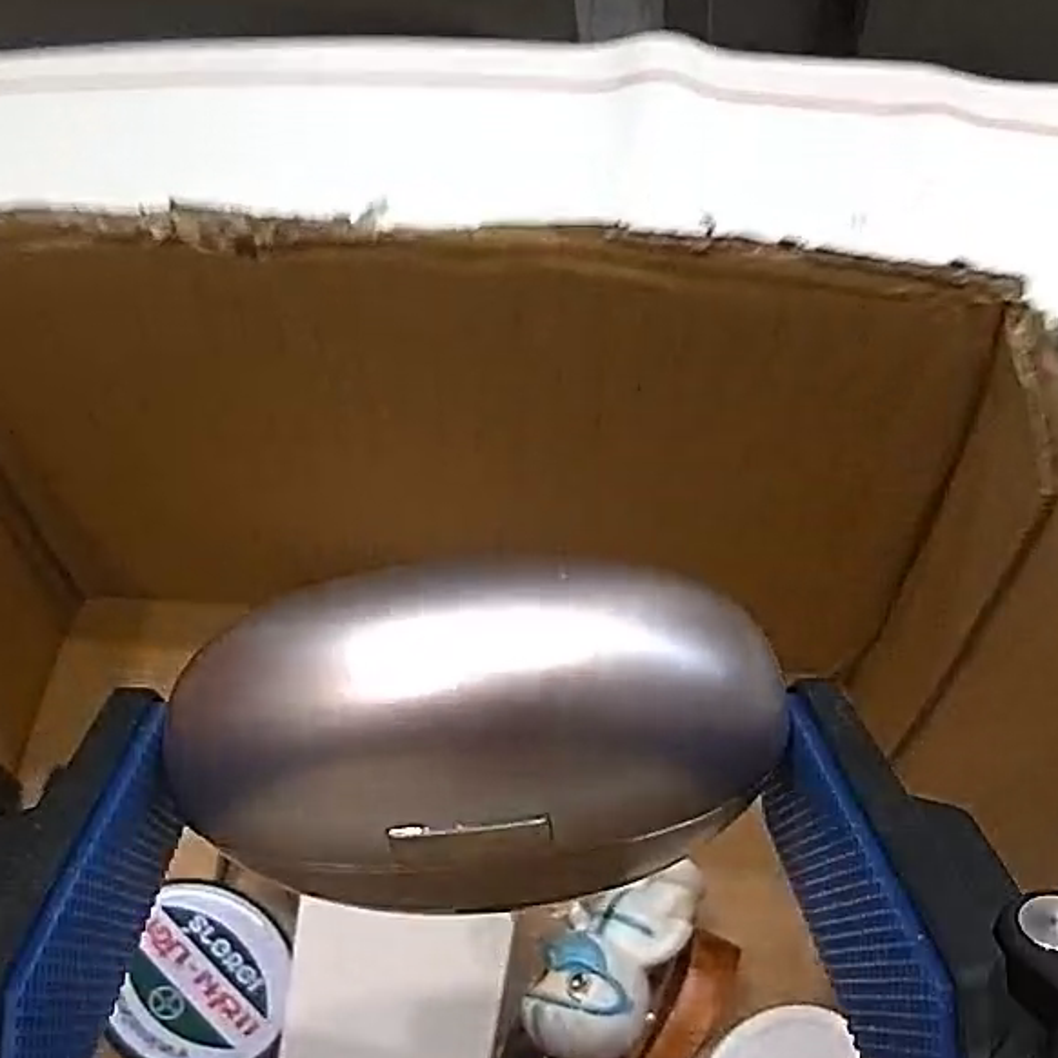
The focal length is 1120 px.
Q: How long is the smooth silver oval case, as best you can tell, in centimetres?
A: 6.1 centimetres
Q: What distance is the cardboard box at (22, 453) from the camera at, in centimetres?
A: 26.0 centimetres
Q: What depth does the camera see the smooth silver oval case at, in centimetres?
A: 9.8 centimetres
